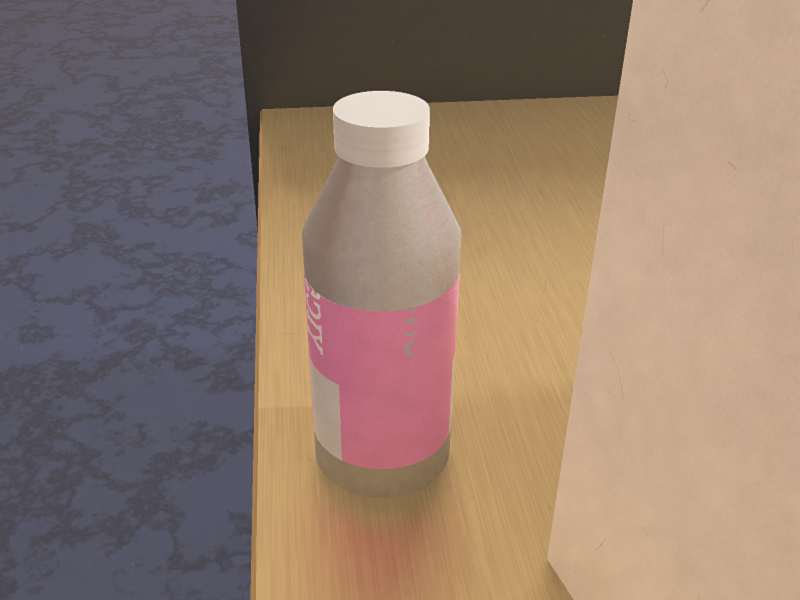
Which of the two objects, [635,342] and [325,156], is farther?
[325,156]

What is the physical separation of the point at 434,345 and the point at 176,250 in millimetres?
1503

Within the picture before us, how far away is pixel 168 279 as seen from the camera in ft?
5.375

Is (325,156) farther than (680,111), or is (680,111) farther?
(325,156)

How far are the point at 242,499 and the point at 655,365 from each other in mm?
1035

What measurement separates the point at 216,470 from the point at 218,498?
0.177ft

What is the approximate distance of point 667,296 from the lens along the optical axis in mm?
209

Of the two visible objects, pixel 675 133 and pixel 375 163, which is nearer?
pixel 675 133

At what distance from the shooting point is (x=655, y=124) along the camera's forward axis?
200 millimetres

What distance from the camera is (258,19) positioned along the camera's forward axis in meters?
0.611

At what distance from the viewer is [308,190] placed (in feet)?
1.766

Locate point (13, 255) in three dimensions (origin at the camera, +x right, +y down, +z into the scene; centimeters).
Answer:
(-75.3, -8.7, 170.5)

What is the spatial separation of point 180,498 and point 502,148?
78.9 centimetres

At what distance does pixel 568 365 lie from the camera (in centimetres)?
39.6

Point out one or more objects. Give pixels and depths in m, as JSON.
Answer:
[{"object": "bottle", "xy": [381, 301], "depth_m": 0.279}]

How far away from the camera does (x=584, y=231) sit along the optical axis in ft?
1.636

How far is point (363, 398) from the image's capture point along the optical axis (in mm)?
302

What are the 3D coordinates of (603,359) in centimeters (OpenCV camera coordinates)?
(5.6, 1.6, 24.3)
